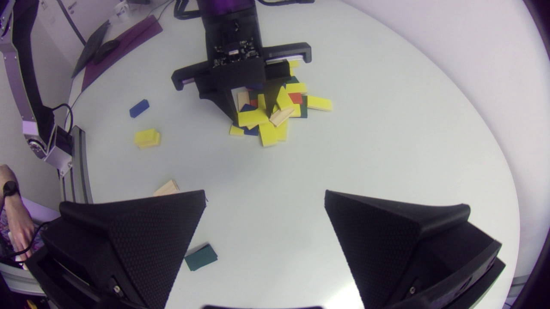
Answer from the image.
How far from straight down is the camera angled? 23 deg
